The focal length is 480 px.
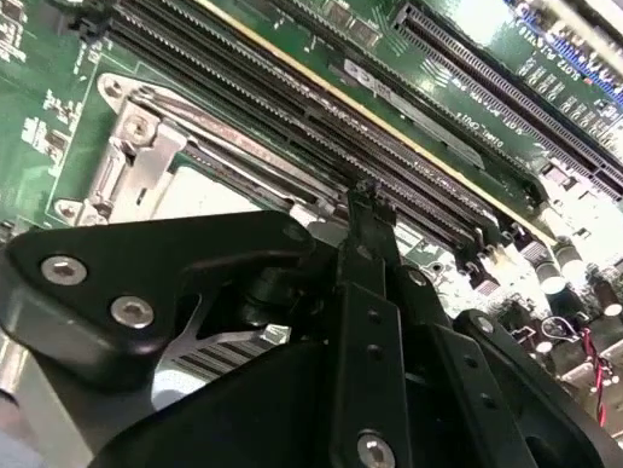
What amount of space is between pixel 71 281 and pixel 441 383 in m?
0.065

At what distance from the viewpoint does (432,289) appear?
0.400ft

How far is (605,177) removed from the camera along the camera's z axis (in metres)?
0.142

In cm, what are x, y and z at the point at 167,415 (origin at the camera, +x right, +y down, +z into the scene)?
(-1.9, 2.4, 6.4)

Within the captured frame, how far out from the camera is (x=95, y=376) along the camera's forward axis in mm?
69

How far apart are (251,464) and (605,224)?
0.494 ft

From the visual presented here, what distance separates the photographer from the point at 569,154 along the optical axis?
13.7 cm

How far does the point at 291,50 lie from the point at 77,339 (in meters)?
0.077

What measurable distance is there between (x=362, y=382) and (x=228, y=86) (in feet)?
0.335

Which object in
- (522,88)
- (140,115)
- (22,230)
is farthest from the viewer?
(22,230)

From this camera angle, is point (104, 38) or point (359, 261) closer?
point (359, 261)

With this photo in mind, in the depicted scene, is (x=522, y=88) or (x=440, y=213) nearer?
(x=522, y=88)

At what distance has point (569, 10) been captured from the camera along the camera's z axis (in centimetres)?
6.3

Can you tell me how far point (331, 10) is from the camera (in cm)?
13.0

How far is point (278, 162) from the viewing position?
6.23 inches

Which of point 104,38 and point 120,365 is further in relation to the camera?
point 104,38

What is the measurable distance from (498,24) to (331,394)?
0.358 feet

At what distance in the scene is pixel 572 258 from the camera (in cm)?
16.1

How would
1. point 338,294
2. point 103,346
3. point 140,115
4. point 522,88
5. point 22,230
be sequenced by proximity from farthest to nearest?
point 22,230 > point 140,115 > point 522,88 > point 338,294 > point 103,346

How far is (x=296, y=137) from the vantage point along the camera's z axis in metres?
0.150

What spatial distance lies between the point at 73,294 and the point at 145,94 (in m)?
0.095

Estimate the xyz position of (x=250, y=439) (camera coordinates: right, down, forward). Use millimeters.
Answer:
(-8, 28, 65)

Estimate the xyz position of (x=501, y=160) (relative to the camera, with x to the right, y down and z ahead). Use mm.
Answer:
(59, -23, 146)
